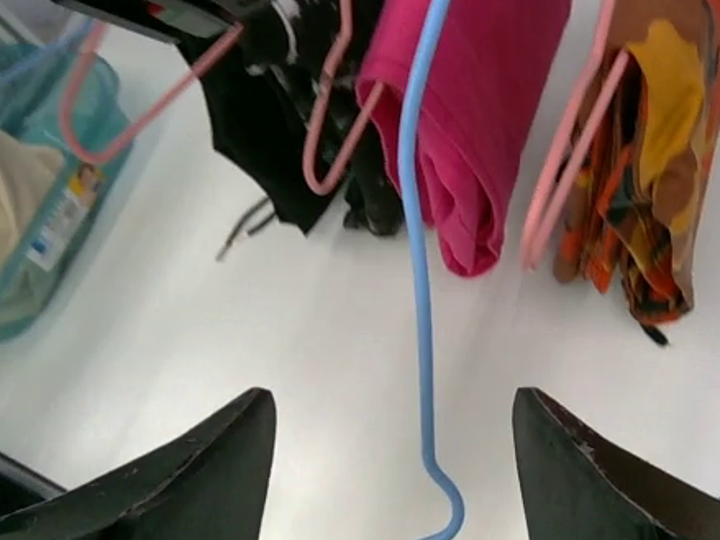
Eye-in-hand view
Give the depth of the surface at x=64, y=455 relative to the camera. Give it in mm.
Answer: 636 millimetres
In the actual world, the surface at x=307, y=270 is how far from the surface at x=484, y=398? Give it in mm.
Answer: 219 millimetres
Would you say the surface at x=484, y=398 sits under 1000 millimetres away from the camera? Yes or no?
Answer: yes
